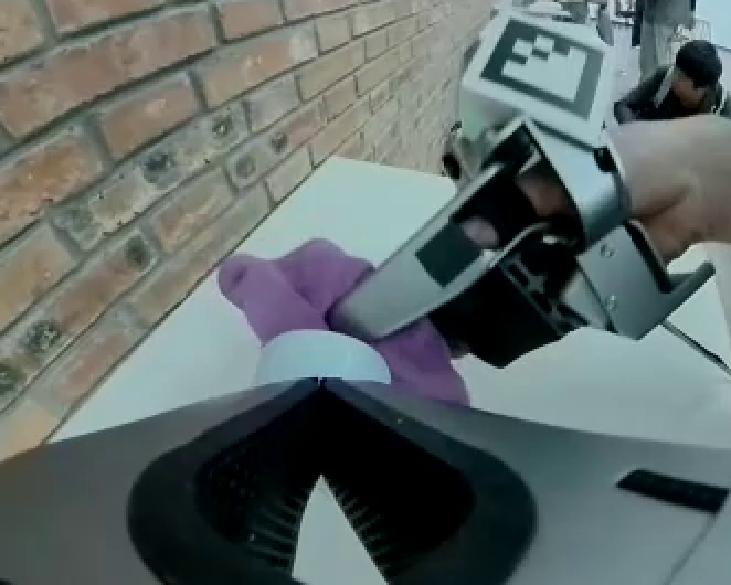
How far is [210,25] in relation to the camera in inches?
10.06

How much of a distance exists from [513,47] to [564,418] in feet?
1.00

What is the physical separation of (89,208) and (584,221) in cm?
34.6

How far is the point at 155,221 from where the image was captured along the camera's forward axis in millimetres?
298

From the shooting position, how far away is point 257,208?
438 mm

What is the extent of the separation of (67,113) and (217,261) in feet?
0.82

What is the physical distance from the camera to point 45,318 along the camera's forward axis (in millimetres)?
221

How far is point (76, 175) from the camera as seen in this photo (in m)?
0.20

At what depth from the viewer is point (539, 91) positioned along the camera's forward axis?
0.398 feet

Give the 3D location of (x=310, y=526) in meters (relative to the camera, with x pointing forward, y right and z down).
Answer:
(0.250, -0.038, 0.190)

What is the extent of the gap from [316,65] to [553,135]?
0.46 meters

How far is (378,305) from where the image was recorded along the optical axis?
153 mm

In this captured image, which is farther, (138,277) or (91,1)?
(138,277)

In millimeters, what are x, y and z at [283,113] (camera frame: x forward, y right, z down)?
(416, -112, -252)

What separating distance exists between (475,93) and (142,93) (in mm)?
288

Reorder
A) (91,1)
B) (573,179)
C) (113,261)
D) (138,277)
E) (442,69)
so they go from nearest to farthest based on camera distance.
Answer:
(573,179) < (91,1) < (113,261) < (138,277) < (442,69)

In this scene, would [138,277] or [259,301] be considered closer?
[259,301]

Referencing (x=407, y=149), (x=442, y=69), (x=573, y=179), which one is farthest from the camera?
(x=442, y=69)

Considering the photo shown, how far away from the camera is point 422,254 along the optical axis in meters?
0.14

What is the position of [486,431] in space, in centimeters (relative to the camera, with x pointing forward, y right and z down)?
(7.9, 2.9, 3.4)

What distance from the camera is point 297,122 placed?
1.478 feet

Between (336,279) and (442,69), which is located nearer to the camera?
(336,279)

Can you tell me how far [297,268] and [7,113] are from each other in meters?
0.24
